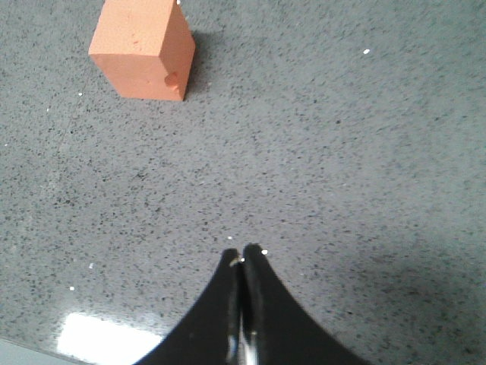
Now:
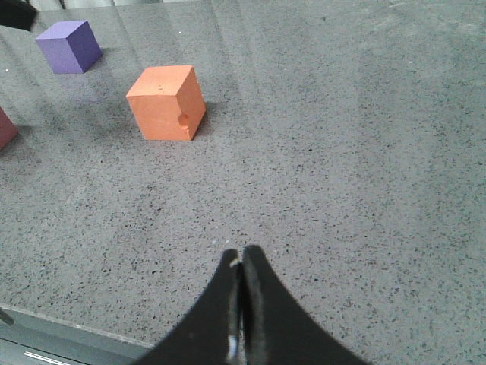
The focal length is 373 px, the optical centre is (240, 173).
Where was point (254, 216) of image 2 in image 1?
[274, 224]
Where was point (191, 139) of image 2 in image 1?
[183, 99]
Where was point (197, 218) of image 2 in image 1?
[206, 225]
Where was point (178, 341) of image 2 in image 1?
on the gripper
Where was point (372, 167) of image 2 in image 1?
[416, 153]
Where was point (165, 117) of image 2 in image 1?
[146, 77]
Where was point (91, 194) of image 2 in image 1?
[69, 184]
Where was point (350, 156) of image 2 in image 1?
[389, 134]
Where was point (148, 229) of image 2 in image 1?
[148, 238]
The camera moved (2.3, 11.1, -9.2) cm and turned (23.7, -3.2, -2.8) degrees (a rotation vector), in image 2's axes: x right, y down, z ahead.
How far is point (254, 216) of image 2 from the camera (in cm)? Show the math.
Same point in image 1: (274, 224)
Lens distortion: small
With the camera's turn undone = (274, 224) rotated by (-23.7, 3.2, 2.8) degrees = (296, 405)
Disparity in y = 405 − 216 = 189 px
Pixels from centre = 405 − 173 = 232 px
Depth = (focal length × move down − pixels from centre × move ahead) ÷ disparity = (373 × 11.1 − 232 × (-9.2)) ÷ 189 = (4140.3 − (-2134.4)) ÷ 189 = 6274.7 ÷ 189 = 33.2 cm
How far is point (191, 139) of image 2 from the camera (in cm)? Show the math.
Same point in image 1: (183, 99)
Lens distortion: small
With the camera's turn undone = (183, 99) rotated by (-23.7, 3.2, 2.8) degrees = (204, 253)
Disparity in y = 253 − 139 = 114 px
Pixels from centre = 253 − 173 = 80 px
Depth = (focal length × move down − pixels from centre × move ahead) ÷ disparity = (373 × 11.1 − 80 × (-9.2)) ÷ 114 = (4140.3 − (-736)) ÷ 114 = 4876.3 ÷ 114 = 42.8 cm
